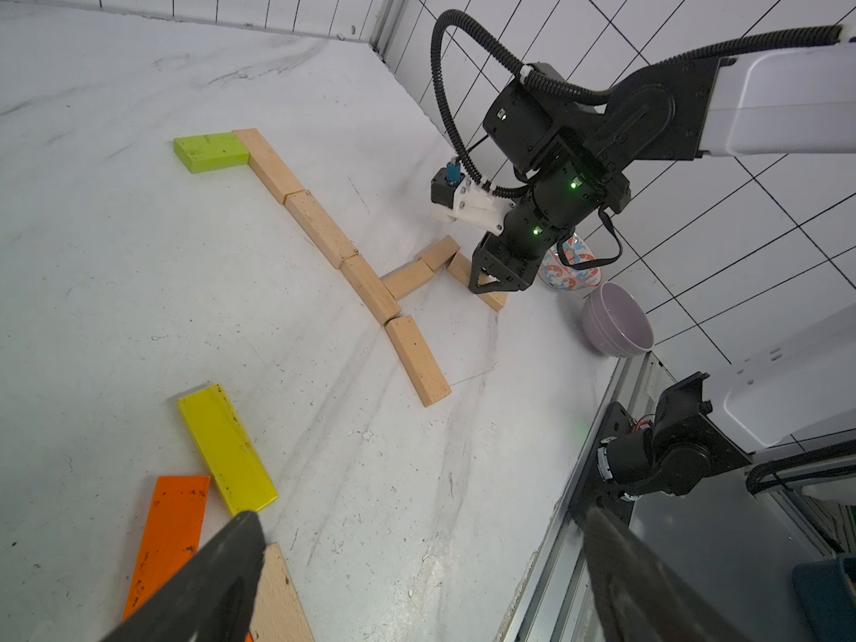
Prompt: hmm, the plain wood block seen at [432, 386]... left of my hand or right?
Response: right

Prompt: distance from fingertips to the yellow block seen at [246, 489]? Report lengths in millimeters. Number only.
Response: 191

Prompt: Compute the distance along the gripper's forward axis from the finger tips to the orange block seen at [175, 511]. Report lengths in millimeters. Number only.
Response: 83

Prompt: The plain wood block seen at [432, 386] — depth? Report lengths in millimeters. Number only.
Response: 360

Prompt: how far sideways is the orange block seen at [175, 511] from the tool tip
Report lengths in millimeters. Number only. Use signs: + is right.
Response: -145

